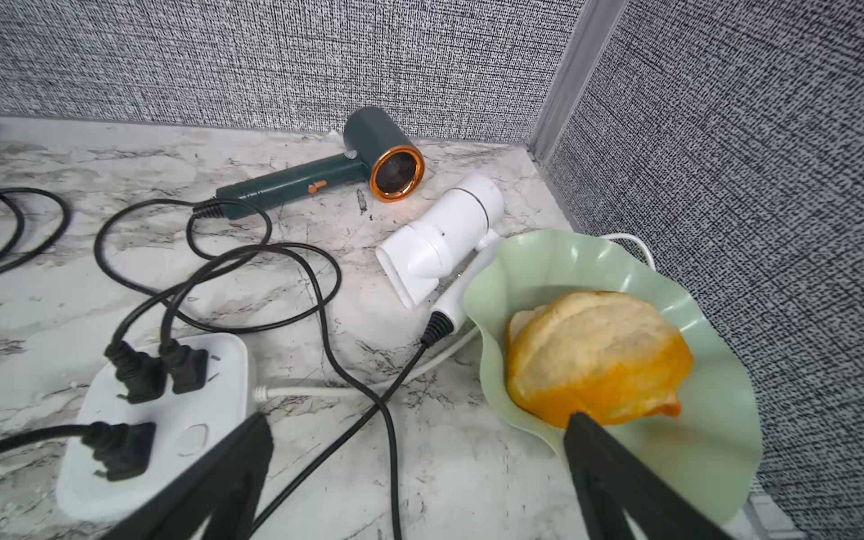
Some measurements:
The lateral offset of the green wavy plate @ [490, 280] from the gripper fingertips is 6cm right.
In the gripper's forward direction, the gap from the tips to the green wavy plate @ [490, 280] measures 18cm.
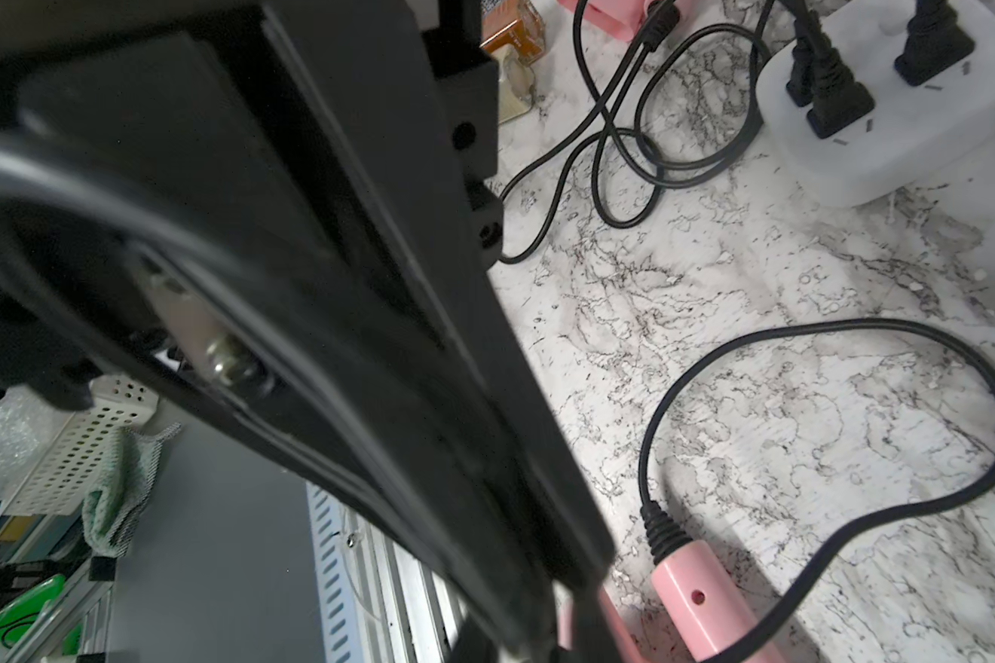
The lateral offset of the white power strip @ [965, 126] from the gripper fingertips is 20cm right.
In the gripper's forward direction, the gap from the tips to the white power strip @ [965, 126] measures 19cm.
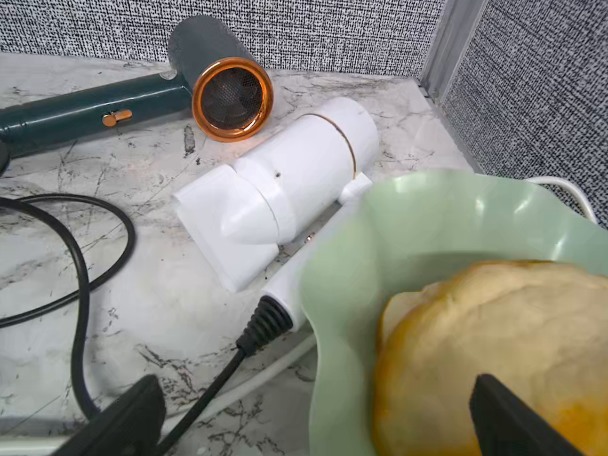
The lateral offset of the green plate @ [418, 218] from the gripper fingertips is 7cm right.
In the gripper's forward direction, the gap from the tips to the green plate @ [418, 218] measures 14cm.
